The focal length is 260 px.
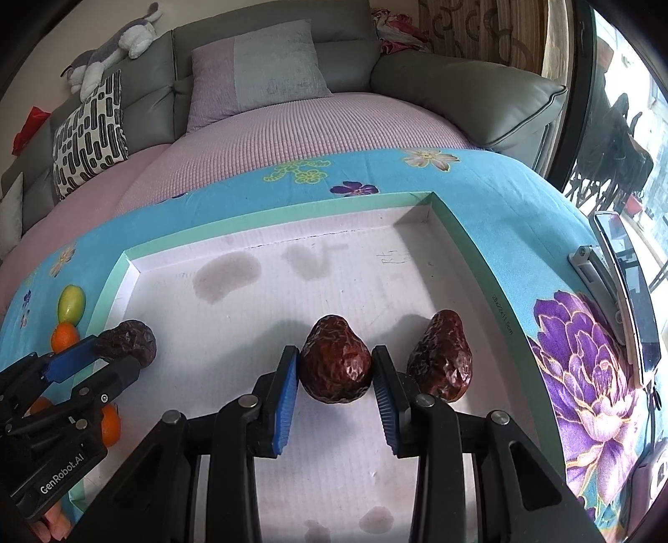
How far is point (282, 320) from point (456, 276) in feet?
0.405

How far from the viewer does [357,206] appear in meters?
0.191

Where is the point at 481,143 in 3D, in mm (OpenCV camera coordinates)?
(270, -260, 353)

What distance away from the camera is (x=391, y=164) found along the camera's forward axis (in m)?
0.277

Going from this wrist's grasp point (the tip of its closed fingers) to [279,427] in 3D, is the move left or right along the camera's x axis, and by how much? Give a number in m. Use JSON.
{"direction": "left", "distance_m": 0.018}

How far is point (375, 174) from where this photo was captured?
263mm

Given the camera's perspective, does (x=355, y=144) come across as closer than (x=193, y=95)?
Yes

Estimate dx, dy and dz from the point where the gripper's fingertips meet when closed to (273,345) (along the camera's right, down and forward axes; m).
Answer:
(-0.037, -0.002, 0.019)

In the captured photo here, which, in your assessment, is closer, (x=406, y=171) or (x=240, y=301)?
(x=240, y=301)

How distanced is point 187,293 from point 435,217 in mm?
206

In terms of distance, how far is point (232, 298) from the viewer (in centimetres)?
17.3

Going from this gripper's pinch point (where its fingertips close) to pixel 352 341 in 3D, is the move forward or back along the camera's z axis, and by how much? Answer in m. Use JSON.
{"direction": "back", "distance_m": 0.019}

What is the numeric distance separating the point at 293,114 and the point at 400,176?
336 mm

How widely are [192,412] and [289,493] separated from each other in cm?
7.3

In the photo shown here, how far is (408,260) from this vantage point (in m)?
0.181

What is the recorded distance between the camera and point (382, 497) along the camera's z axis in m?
0.091

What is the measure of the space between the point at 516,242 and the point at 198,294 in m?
0.272

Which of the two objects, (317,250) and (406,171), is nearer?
(317,250)

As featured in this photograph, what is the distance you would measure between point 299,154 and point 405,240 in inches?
9.36

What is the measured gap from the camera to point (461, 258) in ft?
0.529

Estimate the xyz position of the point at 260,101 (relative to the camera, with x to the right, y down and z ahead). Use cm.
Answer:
(-18.5, -47.8, 51.2)

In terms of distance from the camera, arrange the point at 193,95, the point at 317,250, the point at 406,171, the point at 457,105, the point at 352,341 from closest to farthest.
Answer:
1. the point at 352,341
2. the point at 317,250
3. the point at 406,171
4. the point at 457,105
5. the point at 193,95

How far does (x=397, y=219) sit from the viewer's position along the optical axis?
0.661ft

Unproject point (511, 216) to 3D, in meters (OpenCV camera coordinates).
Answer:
(0.181, -0.072, 0.207)

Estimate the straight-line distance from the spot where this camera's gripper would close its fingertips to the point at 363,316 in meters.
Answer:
0.037

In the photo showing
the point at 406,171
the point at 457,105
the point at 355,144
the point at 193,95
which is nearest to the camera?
the point at 406,171

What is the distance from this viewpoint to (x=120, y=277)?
0.176 m
